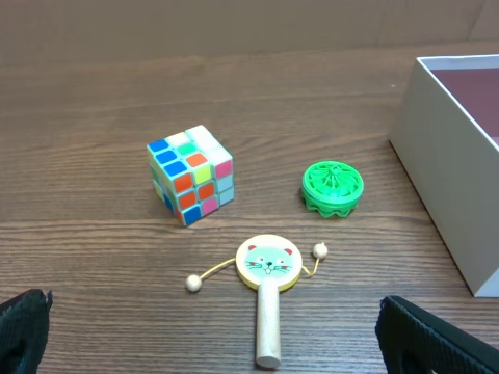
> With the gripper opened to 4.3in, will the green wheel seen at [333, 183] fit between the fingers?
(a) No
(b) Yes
b
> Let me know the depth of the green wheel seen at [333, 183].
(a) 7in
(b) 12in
b
